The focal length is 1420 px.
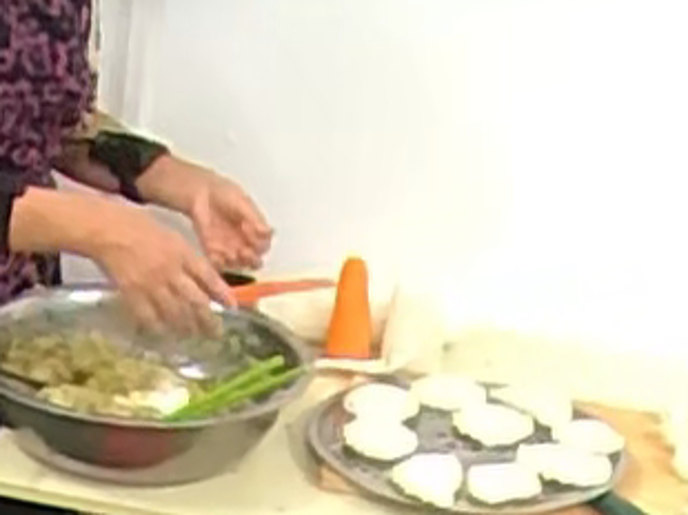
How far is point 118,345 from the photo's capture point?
1383 millimetres

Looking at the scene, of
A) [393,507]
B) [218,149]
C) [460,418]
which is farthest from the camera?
[218,149]

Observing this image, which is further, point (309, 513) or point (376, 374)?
point (376, 374)

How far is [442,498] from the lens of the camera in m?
1.229

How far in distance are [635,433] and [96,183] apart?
0.639 meters

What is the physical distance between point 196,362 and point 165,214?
19.3cm

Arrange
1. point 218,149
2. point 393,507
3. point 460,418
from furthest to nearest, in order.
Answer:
point 218,149
point 460,418
point 393,507

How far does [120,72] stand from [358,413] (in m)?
0.528

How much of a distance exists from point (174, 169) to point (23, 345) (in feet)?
0.779

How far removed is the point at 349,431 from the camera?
4.395 ft

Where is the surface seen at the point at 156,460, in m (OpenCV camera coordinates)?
(-0.159, 0.172, 1.191)

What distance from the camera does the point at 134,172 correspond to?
1505 millimetres

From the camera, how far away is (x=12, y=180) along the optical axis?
1.279m

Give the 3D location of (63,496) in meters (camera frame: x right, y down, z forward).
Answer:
(-0.241, 0.204, 1.199)

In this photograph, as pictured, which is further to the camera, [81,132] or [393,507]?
[81,132]

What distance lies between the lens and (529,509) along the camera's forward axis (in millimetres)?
1240

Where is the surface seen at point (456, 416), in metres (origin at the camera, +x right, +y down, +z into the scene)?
(0.108, 0.153, 1.377)

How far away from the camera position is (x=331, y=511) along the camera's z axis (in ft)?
4.064

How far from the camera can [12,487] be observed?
47.33 inches

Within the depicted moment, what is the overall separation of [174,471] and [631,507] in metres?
0.399

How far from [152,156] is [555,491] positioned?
0.554 m

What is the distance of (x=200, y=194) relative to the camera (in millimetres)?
1475

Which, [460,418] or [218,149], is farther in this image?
[218,149]
